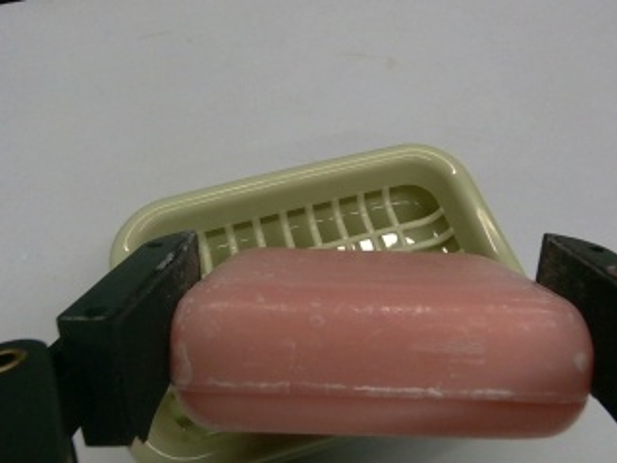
what depth is the pale yellow slatted soap dish at x=322, y=207 at
[m] Number only.
0.152
